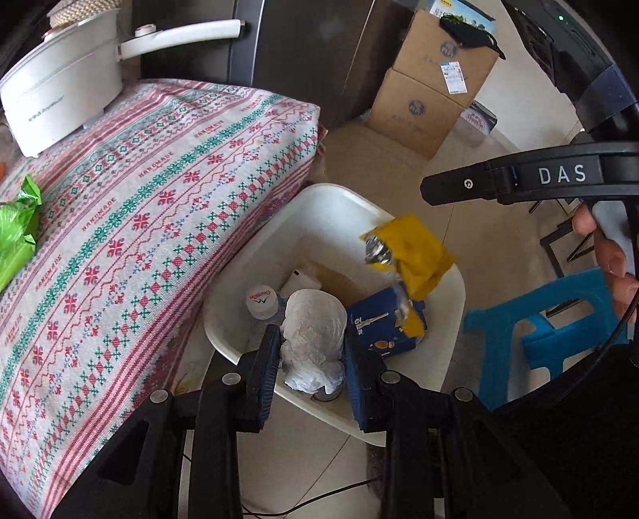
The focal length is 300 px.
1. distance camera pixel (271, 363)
8.5 centimeters
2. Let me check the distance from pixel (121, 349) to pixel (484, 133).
274.1 centimeters
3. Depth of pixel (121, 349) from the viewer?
11.6 centimeters
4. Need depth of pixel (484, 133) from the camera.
172.3 centimeters
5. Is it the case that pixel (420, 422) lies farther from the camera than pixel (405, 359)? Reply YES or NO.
NO
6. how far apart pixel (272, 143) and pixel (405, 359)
28.2 centimeters
